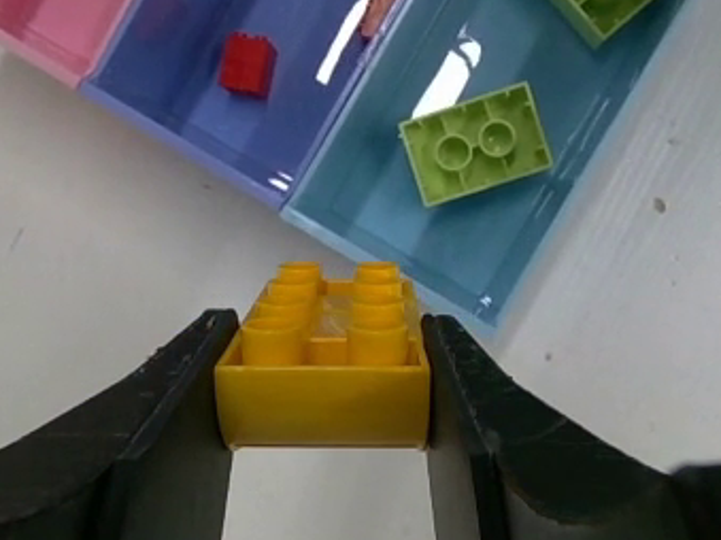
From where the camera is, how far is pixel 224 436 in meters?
0.12

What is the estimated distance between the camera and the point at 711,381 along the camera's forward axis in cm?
31.2

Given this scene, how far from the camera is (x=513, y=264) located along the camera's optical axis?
0.911 feet

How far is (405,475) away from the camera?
12.77 inches

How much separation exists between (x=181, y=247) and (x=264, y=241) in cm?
3.3

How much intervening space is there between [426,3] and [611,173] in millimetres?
97

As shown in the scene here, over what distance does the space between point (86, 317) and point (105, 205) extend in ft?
0.15

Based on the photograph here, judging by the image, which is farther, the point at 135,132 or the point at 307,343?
the point at 135,132

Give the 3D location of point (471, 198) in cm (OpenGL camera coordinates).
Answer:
(4.2, 2.7, -31.4)

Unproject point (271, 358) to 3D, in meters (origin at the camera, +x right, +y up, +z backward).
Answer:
(-0.014, -0.014, -0.129)

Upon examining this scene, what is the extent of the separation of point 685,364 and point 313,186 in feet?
0.52

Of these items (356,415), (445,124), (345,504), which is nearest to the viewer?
(356,415)

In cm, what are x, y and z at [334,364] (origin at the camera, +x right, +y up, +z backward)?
(-0.4, -1.5, -13.3)

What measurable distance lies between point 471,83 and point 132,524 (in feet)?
0.84

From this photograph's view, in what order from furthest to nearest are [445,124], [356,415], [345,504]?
[345,504]
[445,124]
[356,415]

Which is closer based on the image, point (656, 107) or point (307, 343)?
point (307, 343)

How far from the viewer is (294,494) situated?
32.9 cm

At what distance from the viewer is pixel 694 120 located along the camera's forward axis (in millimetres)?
308

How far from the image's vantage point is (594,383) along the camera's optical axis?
0.32m

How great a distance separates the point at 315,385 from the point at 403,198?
20.3 cm

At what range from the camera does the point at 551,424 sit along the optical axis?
93 millimetres

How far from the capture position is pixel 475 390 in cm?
10.4
